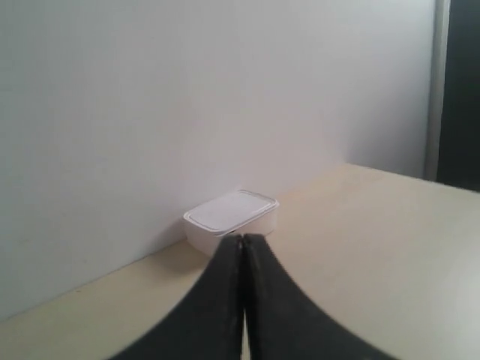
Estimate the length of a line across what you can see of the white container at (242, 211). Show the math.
Actual size ≈ 20.2 cm
Edge pixels: (187, 236), (278, 202)
Apparent size = √((278 − 187)² + (236 − 202)²) = 97 px
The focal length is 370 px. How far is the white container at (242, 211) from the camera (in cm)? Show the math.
Depth = focal length × actual size / apparent size = 370 × 20.2 / 97 = 77.1 cm
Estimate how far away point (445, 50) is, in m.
1.42
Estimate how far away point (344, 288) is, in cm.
59.7
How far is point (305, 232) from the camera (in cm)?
76.9
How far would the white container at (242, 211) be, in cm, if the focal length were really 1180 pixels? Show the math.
Depth = focal length × actual size / apparent size = 1180 × 20.2 / 97 = 245.7 cm
